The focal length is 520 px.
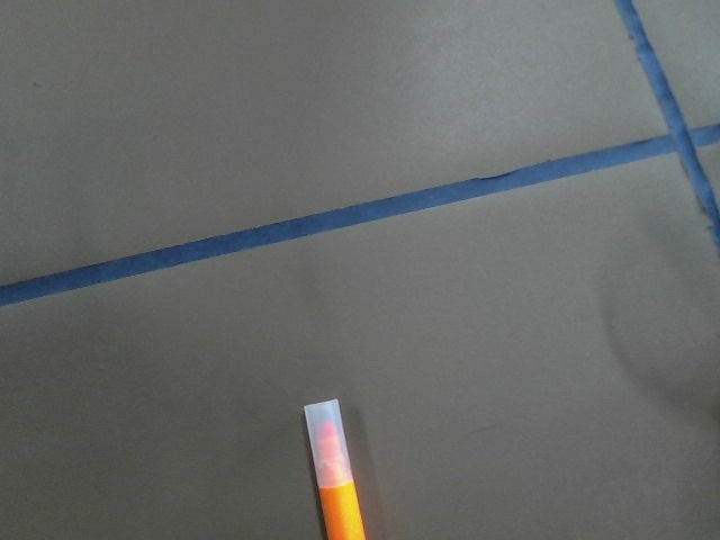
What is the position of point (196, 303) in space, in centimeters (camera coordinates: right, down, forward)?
(-8.0, 1.5, 25.5)

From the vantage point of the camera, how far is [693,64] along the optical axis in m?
0.281

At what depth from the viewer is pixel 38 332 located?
0.252 meters

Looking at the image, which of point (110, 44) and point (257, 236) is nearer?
point (257, 236)

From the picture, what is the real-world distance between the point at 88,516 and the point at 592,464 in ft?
0.752

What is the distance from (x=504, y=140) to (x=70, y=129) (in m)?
0.227

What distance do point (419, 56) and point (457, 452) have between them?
0.204 metres

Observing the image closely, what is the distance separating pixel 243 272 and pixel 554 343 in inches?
6.06

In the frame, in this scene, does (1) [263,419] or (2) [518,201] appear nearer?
(1) [263,419]

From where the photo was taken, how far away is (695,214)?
0.864 feet

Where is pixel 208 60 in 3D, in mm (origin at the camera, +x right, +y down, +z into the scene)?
(-82, -115, 283)

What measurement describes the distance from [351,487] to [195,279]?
123 mm

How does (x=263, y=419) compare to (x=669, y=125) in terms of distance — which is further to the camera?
(x=669, y=125)

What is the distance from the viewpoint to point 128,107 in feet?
0.908

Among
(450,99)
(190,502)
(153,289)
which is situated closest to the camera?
(190,502)

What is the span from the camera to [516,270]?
0.257m

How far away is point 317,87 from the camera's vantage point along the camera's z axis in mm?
279

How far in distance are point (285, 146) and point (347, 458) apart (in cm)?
15.7

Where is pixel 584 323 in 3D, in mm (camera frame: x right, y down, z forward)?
(108, 24, 252)

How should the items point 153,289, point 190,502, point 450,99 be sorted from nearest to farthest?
point 190,502 → point 153,289 → point 450,99

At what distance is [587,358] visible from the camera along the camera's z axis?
24.8cm

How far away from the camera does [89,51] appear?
284mm

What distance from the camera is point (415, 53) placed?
283mm
